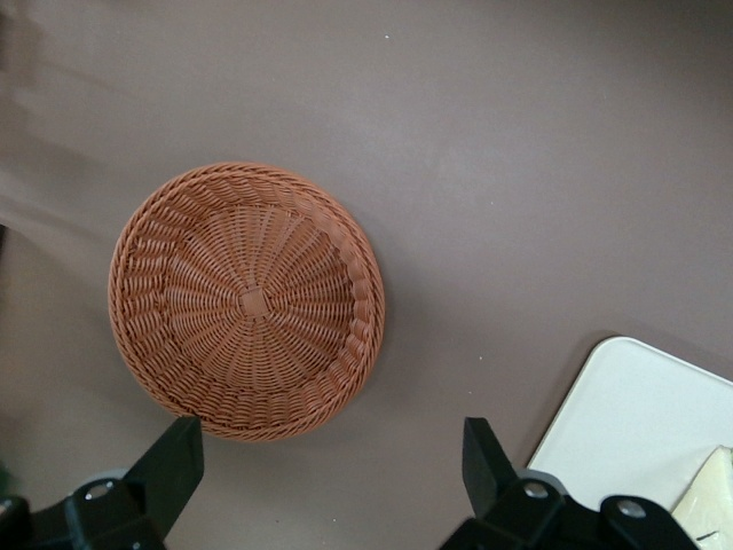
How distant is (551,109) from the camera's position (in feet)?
1.477

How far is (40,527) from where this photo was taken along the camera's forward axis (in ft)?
0.324

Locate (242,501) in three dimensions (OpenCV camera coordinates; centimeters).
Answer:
(-16.0, 27.6, 55.5)

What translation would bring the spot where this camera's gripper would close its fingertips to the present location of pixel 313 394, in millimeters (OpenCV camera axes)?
(-50, 72, 325)

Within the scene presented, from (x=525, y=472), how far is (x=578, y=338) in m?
0.169

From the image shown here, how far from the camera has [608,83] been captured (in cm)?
44.2

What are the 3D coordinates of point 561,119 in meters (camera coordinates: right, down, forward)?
(0.196, -0.165, 0.451)

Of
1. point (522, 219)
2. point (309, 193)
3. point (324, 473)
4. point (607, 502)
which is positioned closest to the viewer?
point (607, 502)

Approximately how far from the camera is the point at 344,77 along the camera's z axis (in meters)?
0.462

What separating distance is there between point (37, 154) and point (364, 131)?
0.377 meters

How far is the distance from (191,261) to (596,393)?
47.3 cm

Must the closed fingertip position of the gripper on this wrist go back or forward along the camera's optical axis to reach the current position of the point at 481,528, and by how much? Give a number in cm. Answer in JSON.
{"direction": "back", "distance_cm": 7.9}

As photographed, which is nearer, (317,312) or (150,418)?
(317,312)

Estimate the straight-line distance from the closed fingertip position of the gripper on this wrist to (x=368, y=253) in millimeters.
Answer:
284

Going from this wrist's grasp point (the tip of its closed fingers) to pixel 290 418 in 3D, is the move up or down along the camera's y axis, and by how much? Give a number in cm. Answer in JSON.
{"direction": "down", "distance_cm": 9.5}

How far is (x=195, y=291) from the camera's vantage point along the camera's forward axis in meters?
0.499

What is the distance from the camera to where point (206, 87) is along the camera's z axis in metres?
0.476

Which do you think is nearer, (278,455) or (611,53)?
(611,53)

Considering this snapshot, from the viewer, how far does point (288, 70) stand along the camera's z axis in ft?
1.530

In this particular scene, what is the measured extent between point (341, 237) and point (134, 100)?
0.279m

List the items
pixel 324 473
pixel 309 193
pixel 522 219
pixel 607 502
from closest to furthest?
pixel 607 502
pixel 309 193
pixel 522 219
pixel 324 473

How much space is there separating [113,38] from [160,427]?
0.450 meters

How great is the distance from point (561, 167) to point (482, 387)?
253 mm

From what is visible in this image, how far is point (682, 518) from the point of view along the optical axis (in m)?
0.504

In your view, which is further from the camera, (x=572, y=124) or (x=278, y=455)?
(x=278, y=455)

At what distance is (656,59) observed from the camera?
0.435 meters

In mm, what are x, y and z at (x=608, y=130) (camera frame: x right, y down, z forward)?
(243, -154, 449)
